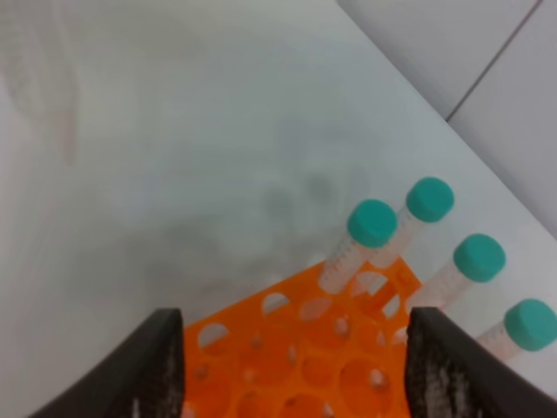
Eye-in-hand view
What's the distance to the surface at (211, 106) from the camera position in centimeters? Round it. 40 cm
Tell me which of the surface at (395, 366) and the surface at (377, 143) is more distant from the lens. the surface at (377, 143)
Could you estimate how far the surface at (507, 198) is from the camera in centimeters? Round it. 45 cm
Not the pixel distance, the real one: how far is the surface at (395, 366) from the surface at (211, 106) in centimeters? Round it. 23 cm
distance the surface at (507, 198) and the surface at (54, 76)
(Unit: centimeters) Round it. 36 cm
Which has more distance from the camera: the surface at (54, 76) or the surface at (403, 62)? the surface at (403, 62)
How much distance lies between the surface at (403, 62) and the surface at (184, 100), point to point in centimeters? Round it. 22 cm
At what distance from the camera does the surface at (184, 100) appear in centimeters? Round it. 40 cm
